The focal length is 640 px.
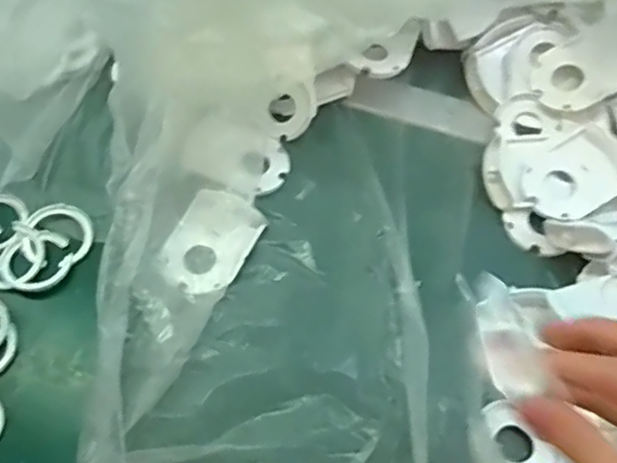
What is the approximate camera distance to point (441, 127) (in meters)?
0.557

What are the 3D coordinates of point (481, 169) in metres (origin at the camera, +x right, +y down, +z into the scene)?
(0.132, -0.047, 0.513)

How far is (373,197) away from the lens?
1.612 feet

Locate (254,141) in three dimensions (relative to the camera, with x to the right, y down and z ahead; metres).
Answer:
(-0.044, -0.071, 0.513)

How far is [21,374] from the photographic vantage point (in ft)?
1.329

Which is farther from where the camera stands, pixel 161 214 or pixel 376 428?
pixel 161 214

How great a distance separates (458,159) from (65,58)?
1.087 ft

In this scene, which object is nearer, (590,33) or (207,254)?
(207,254)

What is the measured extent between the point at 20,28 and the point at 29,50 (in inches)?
0.70

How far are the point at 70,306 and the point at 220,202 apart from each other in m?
0.130

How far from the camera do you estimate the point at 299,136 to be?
20.82 inches

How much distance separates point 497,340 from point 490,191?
9.91 inches

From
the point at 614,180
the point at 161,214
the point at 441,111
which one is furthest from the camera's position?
the point at 441,111

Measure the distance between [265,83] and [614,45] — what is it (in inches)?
10.40

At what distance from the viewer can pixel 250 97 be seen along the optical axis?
0.492 metres

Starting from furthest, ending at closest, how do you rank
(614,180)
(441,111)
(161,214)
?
(441,111) > (614,180) > (161,214)

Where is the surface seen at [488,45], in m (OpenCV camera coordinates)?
(0.149, -0.155, 0.563)

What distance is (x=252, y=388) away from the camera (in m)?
0.395

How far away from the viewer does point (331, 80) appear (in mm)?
540

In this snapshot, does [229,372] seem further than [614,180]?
No

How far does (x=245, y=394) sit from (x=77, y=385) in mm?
114

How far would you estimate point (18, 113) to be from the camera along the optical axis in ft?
1.616

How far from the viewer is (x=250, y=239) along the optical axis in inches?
18.37
